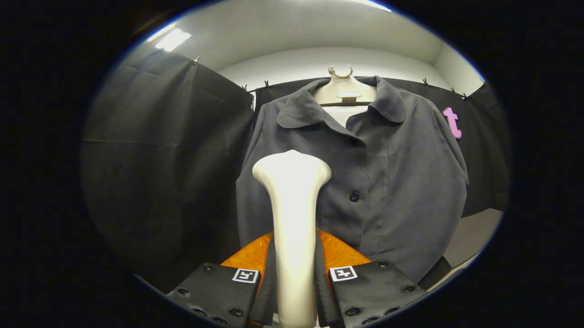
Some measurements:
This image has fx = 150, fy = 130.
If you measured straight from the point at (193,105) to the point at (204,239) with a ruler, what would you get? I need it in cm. Approximately 84.7 cm.
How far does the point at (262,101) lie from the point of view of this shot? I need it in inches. Approximately 46.2 in.
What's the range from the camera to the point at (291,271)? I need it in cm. Approximately 8.6 cm.
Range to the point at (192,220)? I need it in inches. Approximately 22.6 in.
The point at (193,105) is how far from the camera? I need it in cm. Approximately 58.7 cm.
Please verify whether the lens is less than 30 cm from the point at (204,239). Nope.
